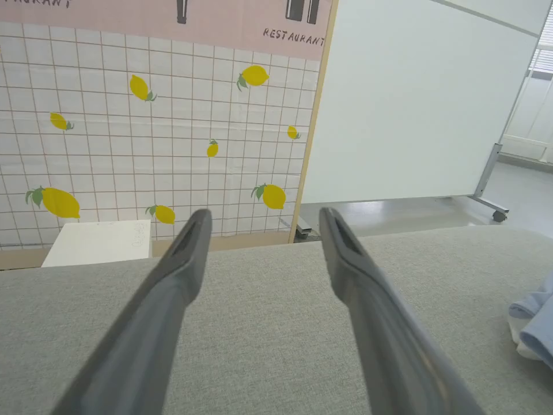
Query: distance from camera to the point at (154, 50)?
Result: About 23.8in
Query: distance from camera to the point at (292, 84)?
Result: About 29.9in
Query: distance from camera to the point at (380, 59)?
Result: About 39.8in
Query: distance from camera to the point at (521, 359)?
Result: About 10.2in
